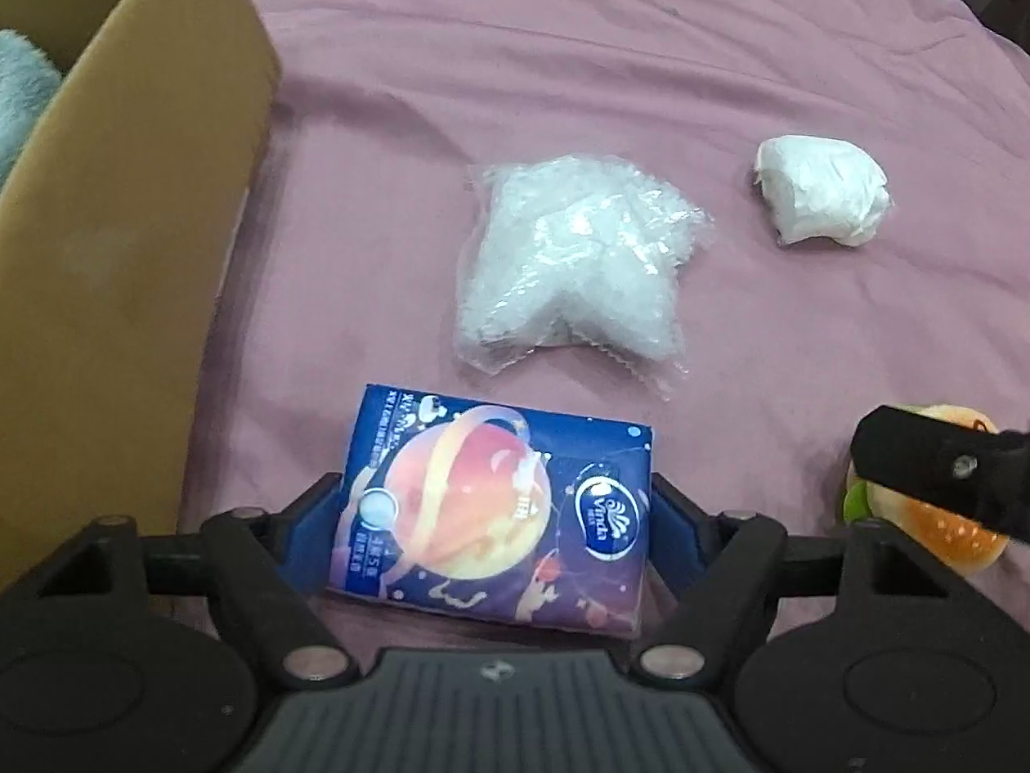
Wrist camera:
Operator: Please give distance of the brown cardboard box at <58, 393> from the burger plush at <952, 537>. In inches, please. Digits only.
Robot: 7.9
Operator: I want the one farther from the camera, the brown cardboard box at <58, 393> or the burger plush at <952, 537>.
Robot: burger plush
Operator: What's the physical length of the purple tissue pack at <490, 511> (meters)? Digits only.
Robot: 0.063
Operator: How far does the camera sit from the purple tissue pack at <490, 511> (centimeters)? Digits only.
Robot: 11.7
